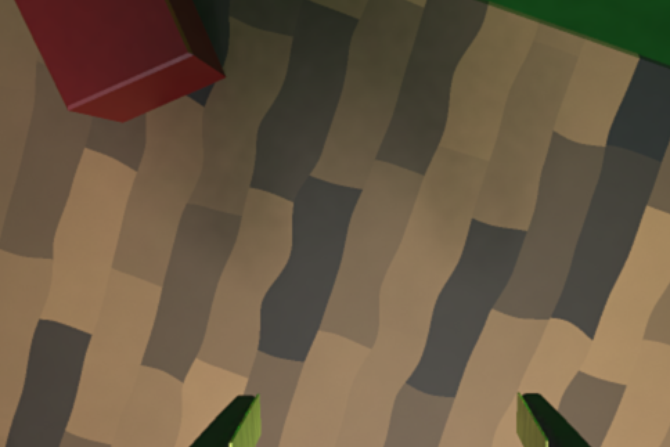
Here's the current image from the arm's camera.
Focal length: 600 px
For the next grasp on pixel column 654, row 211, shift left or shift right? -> right
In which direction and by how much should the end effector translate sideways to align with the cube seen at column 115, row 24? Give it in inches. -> left: 3 inches
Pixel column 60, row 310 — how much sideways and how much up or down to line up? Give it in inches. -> left: 5 inches, then up: 0 inches
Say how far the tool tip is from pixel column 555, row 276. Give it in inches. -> 4 inches
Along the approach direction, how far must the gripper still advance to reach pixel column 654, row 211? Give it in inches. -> 3 inches
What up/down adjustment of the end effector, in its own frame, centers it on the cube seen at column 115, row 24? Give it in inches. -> up: 5 inches
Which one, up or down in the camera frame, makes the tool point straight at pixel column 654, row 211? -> up
